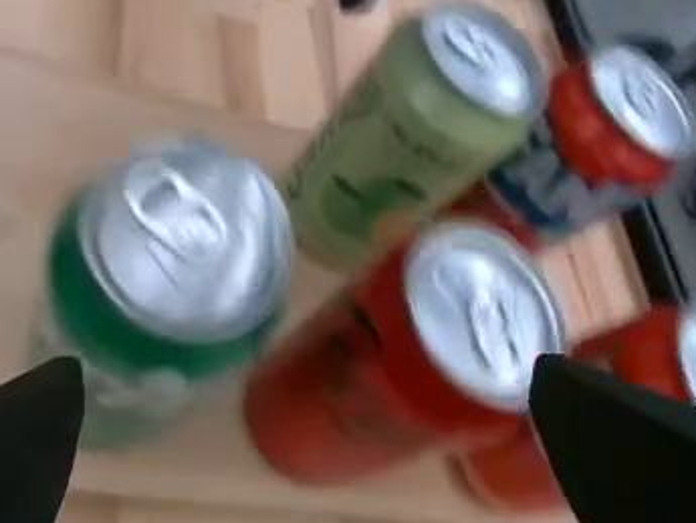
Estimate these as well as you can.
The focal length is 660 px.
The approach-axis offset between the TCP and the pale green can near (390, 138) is 15 centimetres.
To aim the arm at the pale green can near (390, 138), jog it 4 centimetres to the right and 1 centimetre up.
